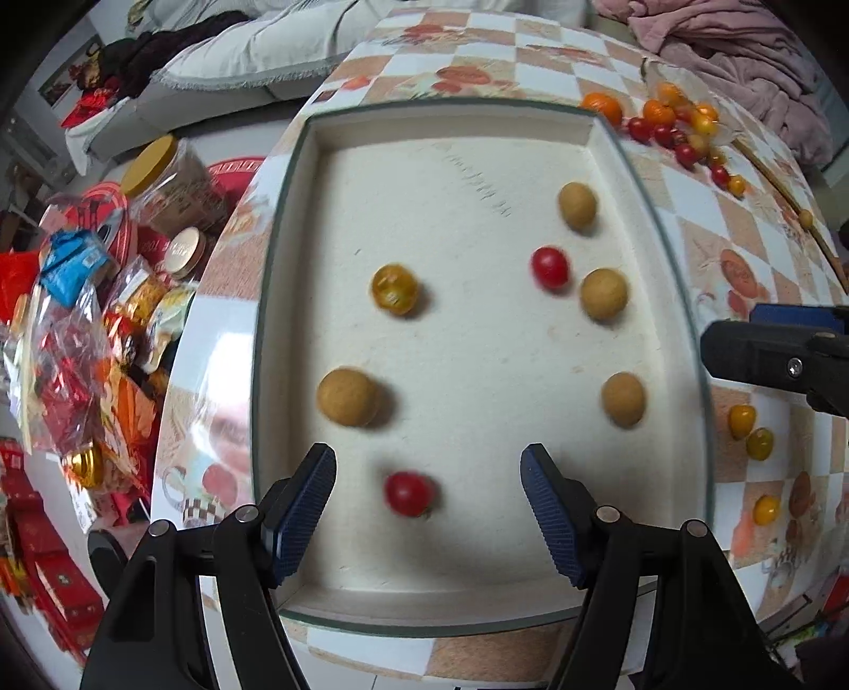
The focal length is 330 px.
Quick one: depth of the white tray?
~18cm
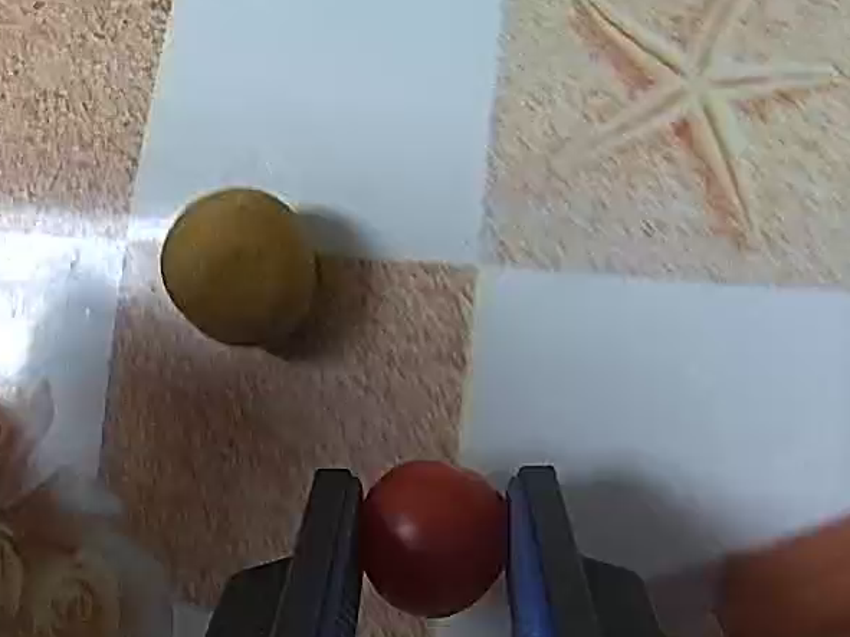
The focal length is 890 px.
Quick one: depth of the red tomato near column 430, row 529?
~11cm
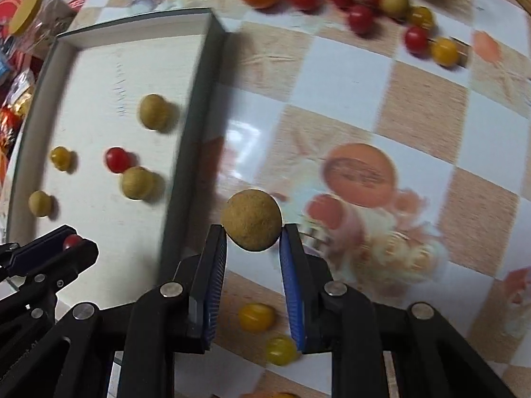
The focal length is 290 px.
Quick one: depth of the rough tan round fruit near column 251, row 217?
~11cm
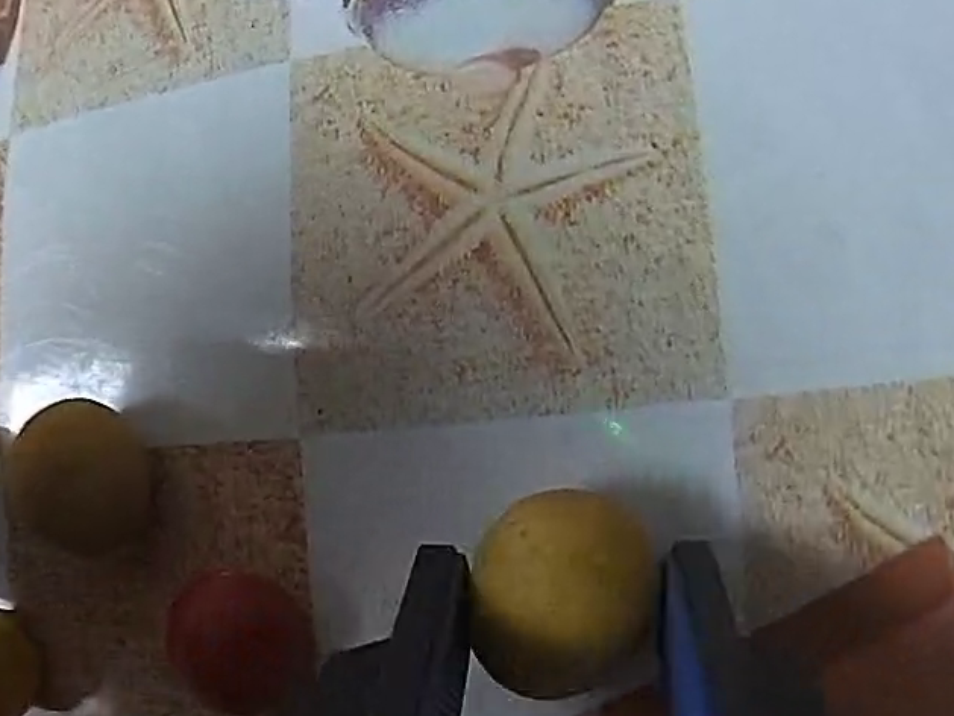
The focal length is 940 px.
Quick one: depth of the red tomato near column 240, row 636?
~12cm
